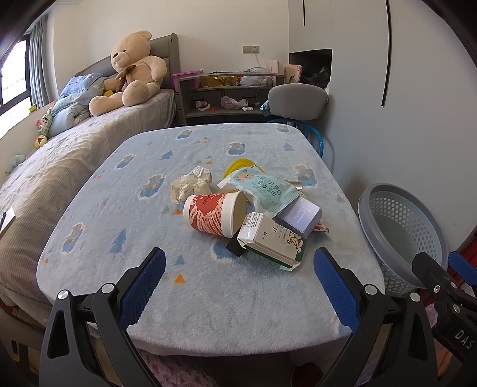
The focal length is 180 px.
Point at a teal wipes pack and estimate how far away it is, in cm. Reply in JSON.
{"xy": [270, 194], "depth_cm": 24.3}
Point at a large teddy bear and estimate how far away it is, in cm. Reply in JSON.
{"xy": [143, 70], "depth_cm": 110.2}
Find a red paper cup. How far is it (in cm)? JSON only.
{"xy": [219, 214], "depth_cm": 23.6}
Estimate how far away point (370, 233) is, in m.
0.240
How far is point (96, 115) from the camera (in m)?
0.980
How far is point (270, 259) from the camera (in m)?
0.211
